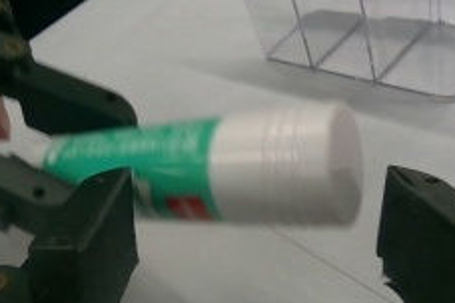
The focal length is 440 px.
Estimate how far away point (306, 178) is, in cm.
9.5
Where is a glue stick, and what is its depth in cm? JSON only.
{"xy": [250, 168], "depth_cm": 10.0}
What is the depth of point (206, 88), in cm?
28.9
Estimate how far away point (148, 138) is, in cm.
11.3
